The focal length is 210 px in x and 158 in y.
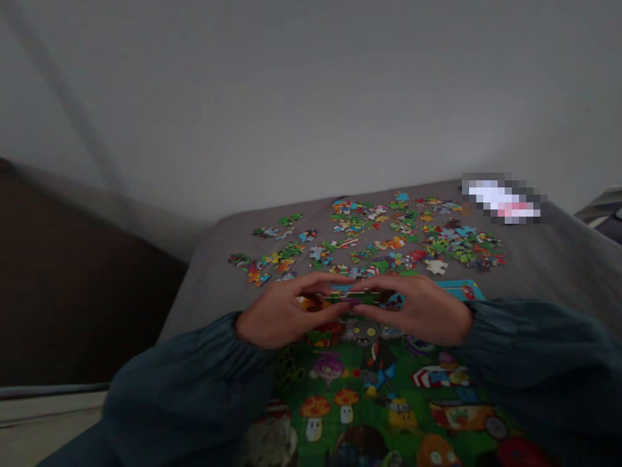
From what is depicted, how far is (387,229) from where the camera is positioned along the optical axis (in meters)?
0.378

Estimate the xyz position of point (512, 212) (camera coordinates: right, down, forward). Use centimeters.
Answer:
(39.9, -5.6, 34.4)

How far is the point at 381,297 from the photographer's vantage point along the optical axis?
22.1cm

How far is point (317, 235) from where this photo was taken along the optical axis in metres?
0.403

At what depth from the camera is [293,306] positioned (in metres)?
0.212

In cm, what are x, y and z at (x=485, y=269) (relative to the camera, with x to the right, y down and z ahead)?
(26.4, 7.3, 27.0)

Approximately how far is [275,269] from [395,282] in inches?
8.70

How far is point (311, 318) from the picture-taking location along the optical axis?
21.1 cm

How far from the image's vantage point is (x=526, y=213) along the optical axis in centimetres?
32.4

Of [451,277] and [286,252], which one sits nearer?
[451,277]

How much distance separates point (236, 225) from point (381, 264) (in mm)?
318

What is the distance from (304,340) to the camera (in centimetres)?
26.6

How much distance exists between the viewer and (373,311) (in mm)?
211

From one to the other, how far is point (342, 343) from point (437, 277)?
0.178 meters

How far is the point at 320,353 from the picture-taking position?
0.810 feet

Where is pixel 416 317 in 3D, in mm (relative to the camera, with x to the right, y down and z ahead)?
(97, 103, 176)

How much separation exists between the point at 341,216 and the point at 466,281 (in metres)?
0.270

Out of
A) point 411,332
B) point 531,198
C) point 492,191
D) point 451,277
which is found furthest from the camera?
point 492,191

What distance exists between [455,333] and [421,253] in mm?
184

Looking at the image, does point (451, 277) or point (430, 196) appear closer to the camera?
point (451, 277)

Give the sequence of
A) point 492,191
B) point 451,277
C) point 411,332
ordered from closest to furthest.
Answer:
point 411,332 → point 451,277 → point 492,191

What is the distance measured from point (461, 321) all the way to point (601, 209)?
1.871 meters
